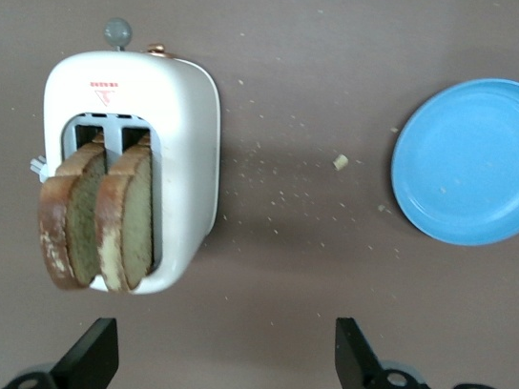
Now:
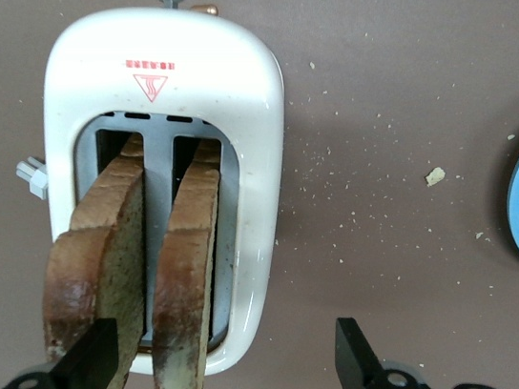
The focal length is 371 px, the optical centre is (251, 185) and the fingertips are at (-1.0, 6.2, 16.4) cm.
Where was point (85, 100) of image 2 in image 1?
[67, 107]
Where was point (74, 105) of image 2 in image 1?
[61, 110]
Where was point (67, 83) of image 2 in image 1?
[56, 98]
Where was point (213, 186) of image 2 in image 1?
[142, 155]
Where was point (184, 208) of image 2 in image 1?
[120, 164]
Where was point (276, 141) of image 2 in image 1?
[183, 128]
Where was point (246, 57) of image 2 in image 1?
[160, 77]
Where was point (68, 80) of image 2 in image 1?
[57, 96]
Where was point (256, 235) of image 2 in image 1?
[175, 189]
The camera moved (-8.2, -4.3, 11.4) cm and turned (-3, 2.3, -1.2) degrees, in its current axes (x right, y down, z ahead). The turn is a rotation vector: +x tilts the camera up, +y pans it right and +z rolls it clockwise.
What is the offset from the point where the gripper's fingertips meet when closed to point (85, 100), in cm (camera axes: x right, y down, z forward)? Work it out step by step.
Same point in image 1: (67, 107)
Lens distortion: small
With the camera's turn undone = (67, 107) rotated by (3, -2.3, 1.2) degrees = (47, 80)
Disparity in x = 47 − 85 = -38 px
Pixels from centre = 47 − 251 = -204 px
Depth = (focal length × move right − pixels from centre × move ahead) ÷ disparity = (371 × (-8.2) − (-204) × 11.4) ÷ (-38) = (-3042.2 − (-2325.6)) ÷ (-38) = -716.6 ÷ (-38) = 18.9 cm
Right of the camera = (x − centre x) × depth ÷ focal length = (85 − 251) × 18.9 ÷ 371 = -8.5 cm
Down from the camera = (y − centre y) × depth ÷ focal length = (100 − 185) × 18.9 ÷ 371 = -4.3 cm
Offset = (right, down, depth) − fingertips = (-8.5, -4.3, 18.9) − (-1.0, 6.2, 16.4) = (-7.5, -10.5, 2.5) cm
Would closing now pinch that exact spot? no
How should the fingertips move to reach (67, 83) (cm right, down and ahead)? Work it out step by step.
Same point in image 1: (56, 98)
Lens distortion: small
With the camera's turn undone = (56, 98) rotated by (3, -2.3, 1.2) degrees = (36, 71)
Disparity in x = 36 − 67 = -31 px
Pixels from centre = 36 − 251 = -215 px
Depth = (focal length × move right − pixels from centre × move ahead) ÷ disparity = (371 × (-8.2) − (-215) × 11.4) ÷ (-31) = (-3042.2 − (-2451)) ÷ (-31) = -591.2 ÷ (-31) = 19.1 cm
Right of the camera = (x − centre x) × depth ÷ focal length = (67 − 251) × 19.1 ÷ 371 = -9.5 cm
Down from the camera = (y − centre y) × depth ÷ focal length = (83 − 185) × 19.1 ÷ 371 = -5.3 cm
Offset = (right, down, depth) − fingertips = (-9.5, -5.3, 19.1) − (-1.0, 6.2, 16.4) = (-8.5, -11.5, 2.7) cm
Would closing now pinch that exact spot? no
